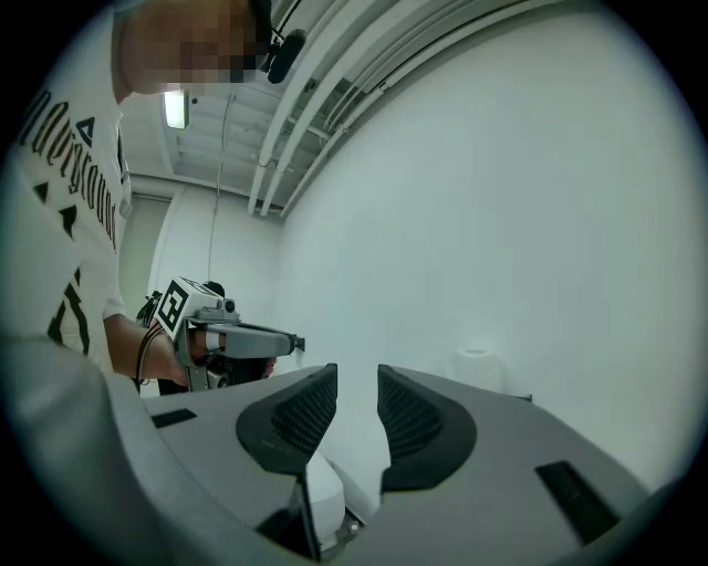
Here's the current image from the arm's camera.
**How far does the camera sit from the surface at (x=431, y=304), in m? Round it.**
0.46 m

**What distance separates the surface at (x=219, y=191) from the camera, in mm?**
1836 mm

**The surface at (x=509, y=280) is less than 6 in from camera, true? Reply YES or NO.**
NO

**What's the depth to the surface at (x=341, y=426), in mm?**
682 mm

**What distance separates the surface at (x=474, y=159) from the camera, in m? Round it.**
0.38 m

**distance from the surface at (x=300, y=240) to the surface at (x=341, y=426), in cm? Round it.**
148 cm

